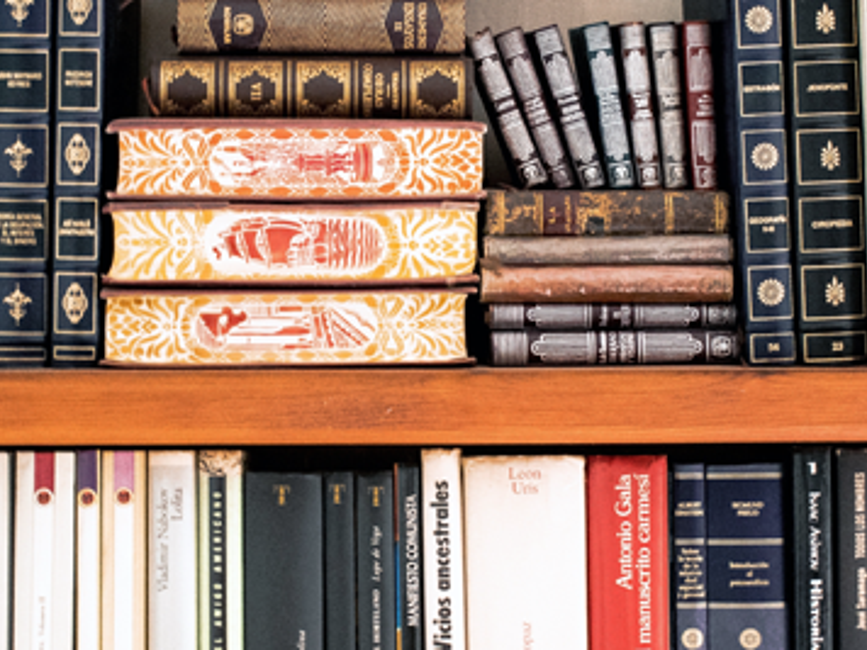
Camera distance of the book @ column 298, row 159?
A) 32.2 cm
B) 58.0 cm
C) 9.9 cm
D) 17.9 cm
B

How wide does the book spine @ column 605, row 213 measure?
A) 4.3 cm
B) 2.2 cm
B

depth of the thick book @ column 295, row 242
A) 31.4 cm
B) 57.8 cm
B

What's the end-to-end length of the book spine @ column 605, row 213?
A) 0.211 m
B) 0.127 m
B

